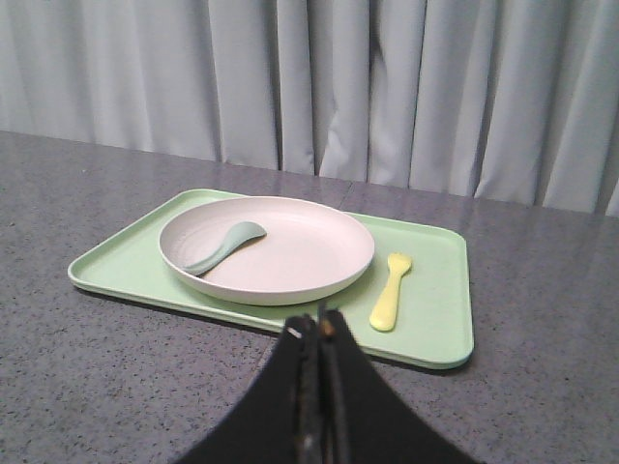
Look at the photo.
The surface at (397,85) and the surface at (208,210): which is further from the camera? the surface at (397,85)
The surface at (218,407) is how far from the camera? 329mm
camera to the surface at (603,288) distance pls 517mm
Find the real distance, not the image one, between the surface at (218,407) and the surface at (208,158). 587mm
